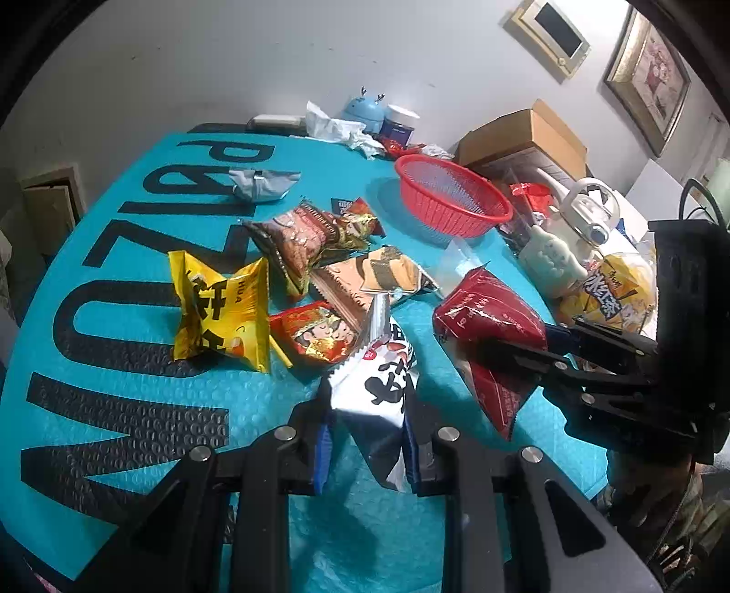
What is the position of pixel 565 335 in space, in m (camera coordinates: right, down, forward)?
(0.131, 0.018, 0.147)

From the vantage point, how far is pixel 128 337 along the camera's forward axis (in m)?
0.150

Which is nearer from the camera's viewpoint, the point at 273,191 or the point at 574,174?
the point at 273,191

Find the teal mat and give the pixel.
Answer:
(136, 411)

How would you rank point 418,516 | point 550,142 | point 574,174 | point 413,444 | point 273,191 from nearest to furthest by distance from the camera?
point 413,444 → point 418,516 → point 273,191 → point 550,142 → point 574,174

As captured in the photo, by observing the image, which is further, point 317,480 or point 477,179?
point 477,179

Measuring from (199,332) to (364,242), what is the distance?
170mm

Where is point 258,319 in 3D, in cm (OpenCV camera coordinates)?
(-6.5, 0.7, 16.5)

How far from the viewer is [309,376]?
7.24 inches

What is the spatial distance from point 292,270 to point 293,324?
0.140ft

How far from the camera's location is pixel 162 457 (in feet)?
0.379

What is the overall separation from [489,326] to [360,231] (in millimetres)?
172

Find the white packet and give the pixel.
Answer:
(381,388)

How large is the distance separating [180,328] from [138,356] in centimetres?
4.6

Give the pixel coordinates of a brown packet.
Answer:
[296, 237]

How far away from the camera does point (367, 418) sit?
0.085 metres

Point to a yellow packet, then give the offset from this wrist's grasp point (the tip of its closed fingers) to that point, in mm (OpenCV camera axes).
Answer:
(218, 315), offset (-81, -31, 12)

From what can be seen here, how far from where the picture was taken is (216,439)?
0.137 meters

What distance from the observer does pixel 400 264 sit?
0.835 ft

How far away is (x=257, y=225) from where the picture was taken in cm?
19.8

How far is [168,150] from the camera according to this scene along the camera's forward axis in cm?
31.4
